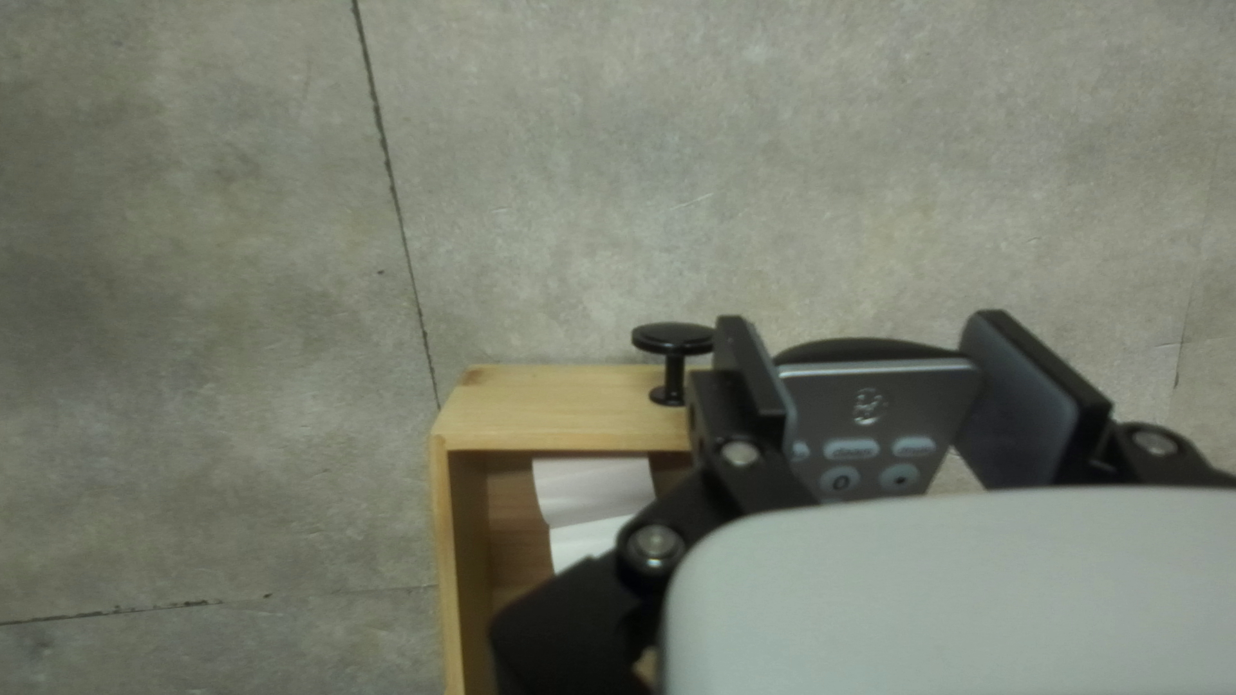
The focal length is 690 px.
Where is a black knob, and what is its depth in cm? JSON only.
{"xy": [674, 341], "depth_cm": 23.0}
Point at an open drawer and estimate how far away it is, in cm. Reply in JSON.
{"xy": [553, 410], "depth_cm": 23.8}
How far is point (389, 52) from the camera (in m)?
0.242
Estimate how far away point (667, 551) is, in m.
0.100
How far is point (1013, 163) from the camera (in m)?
0.258
